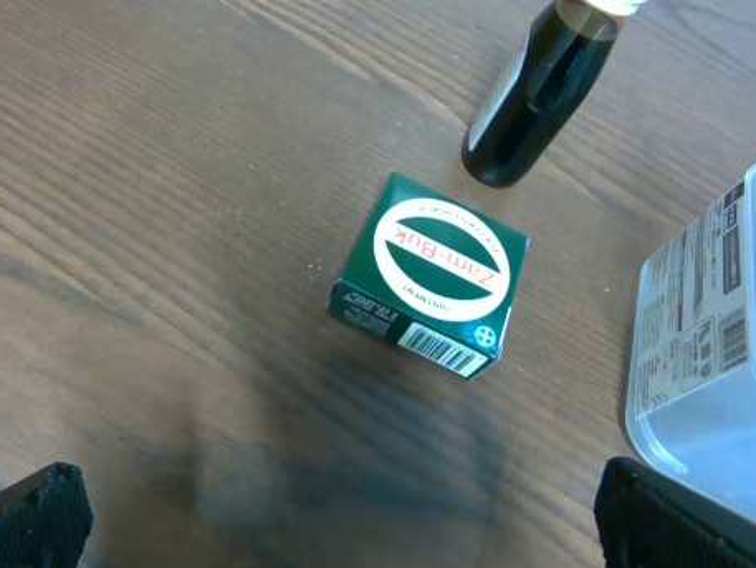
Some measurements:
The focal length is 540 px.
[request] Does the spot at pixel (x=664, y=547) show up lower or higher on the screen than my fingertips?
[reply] Lower
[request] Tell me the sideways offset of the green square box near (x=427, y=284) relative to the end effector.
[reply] Right 37 millimetres
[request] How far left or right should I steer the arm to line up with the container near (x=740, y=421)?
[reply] Right 128 millimetres
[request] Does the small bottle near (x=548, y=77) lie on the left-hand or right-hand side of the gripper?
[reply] Right
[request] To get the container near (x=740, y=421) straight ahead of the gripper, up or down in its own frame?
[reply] Down
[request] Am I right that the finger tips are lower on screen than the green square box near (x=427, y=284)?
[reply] Yes
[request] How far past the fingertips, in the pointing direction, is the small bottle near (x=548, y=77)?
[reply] 163 millimetres
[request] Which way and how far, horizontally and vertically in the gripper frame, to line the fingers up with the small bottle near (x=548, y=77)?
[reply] Right 89 millimetres, up 58 millimetres
